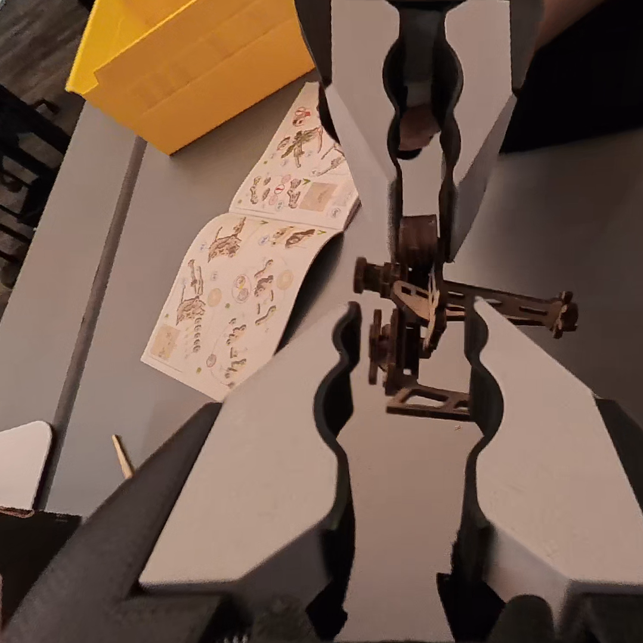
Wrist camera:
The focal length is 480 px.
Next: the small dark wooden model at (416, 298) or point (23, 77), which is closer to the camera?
the small dark wooden model at (416, 298)
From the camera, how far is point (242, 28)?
roughly 46.3 centimeters
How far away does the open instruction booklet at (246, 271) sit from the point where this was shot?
roughly 39.1 centimeters
